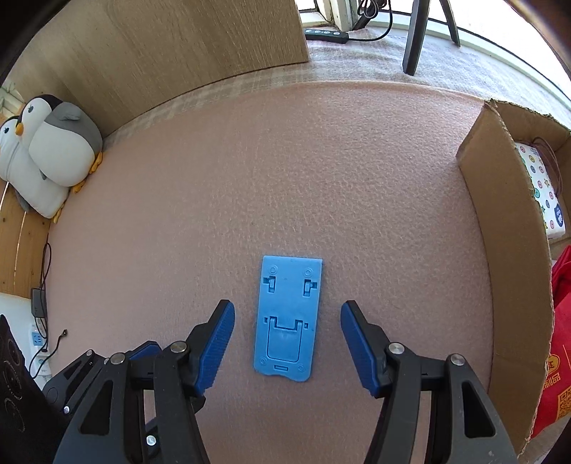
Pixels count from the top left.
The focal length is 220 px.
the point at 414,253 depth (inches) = 4.8
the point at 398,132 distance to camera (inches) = 5.5
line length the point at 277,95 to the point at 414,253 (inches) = 7.2
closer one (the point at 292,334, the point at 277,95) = point at 292,334
